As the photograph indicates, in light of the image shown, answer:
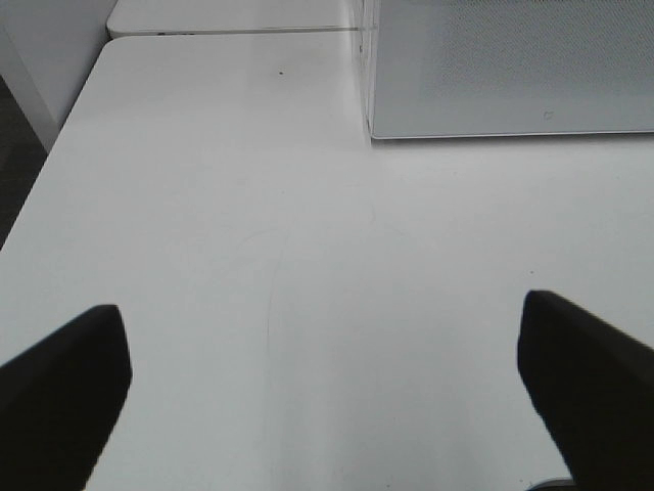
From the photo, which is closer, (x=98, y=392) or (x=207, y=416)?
(x=98, y=392)

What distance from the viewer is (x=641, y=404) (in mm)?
80

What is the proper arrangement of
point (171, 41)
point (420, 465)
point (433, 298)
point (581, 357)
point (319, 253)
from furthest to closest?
point (171, 41), point (319, 253), point (433, 298), point (420, 465), point (581, 357)

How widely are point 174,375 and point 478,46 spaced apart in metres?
0.372

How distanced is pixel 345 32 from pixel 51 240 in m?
0.458

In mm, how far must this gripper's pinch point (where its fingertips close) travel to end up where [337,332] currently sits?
287

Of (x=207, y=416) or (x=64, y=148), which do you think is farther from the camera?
(x=64, y=148)

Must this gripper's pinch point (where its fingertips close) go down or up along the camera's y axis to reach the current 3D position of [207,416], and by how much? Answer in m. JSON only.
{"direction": "down", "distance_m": 0.106}

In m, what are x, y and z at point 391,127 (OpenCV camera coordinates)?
(0.068, -0.097, 0.512)

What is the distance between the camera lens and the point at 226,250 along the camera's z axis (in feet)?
1.504

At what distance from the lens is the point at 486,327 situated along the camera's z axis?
40.2 centimetres

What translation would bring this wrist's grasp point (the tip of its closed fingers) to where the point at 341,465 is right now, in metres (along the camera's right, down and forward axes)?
(0.011, 0.130, 0.217)

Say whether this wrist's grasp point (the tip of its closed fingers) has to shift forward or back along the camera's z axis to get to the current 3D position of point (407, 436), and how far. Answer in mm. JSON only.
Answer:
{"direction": "forward", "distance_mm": 229}

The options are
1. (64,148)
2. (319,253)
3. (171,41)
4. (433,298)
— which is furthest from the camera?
(171,41)

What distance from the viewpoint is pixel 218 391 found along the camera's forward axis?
0.374 m

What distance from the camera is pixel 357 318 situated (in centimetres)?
41.0

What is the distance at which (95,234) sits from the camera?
47.5cm

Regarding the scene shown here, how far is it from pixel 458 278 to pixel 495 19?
0.220 meters

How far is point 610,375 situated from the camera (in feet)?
0.291

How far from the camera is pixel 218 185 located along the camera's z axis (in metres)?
0.513

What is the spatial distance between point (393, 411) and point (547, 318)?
0.277 m

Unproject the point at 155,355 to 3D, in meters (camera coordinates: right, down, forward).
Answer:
(-0.131, 0.102, 0.393)

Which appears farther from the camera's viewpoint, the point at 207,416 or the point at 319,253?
the point at 319,253

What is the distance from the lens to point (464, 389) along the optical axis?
370 millimetres

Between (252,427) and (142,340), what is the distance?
116 mm

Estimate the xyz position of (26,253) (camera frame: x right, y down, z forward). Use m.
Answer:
(-0.271, 0.027, 0.462)

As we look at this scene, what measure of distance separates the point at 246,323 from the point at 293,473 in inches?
4.69
